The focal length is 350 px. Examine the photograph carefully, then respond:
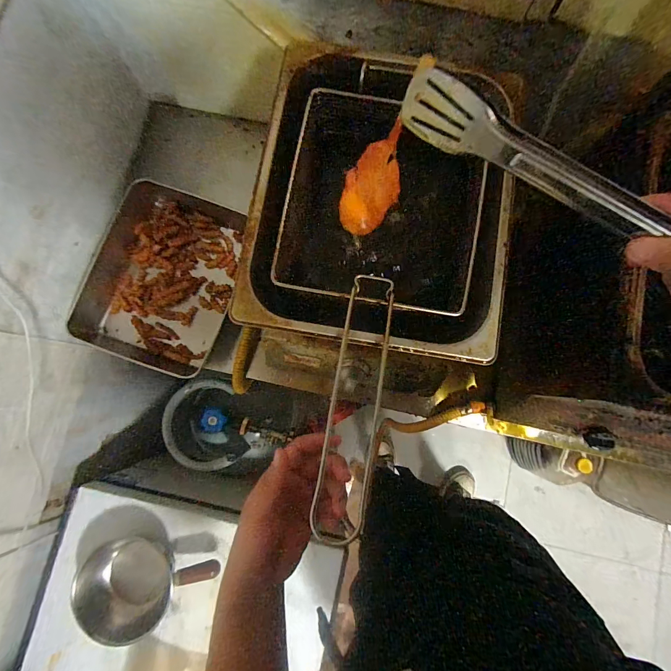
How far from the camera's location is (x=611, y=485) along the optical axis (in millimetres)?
1097

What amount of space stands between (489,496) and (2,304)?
148.4 centimetres

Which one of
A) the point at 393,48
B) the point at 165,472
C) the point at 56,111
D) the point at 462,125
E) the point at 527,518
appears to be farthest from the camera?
the point at 527,518

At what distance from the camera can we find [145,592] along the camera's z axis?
61.3cm

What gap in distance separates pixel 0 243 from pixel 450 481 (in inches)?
54.49

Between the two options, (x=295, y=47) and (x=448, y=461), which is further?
(x=448, y=461)

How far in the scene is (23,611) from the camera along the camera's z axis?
24.65 inches

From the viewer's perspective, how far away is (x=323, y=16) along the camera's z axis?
0.461m

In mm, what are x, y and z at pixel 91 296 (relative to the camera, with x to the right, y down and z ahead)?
(-428, -69, 605)

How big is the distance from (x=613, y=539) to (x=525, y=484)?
353mm

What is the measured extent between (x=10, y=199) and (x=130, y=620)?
673 millimetres

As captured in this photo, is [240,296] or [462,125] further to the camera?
[240,296]

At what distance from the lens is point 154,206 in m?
0.630

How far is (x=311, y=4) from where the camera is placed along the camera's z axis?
45.2 cm

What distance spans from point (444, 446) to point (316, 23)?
1.309m

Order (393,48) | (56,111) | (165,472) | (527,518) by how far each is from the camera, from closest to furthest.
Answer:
(393,48), (56,111), (165,472), (527,518)

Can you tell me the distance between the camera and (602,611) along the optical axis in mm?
1219

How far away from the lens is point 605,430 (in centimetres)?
52.5

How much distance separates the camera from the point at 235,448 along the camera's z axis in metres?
0.776

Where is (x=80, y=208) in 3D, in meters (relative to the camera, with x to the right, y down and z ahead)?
(-0.440, -0.219, 0.597)

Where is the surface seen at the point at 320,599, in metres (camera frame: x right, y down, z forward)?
(-0.027, 0.481, 0.631)

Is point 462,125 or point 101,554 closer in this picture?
point 462,125

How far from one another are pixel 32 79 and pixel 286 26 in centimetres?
36.2
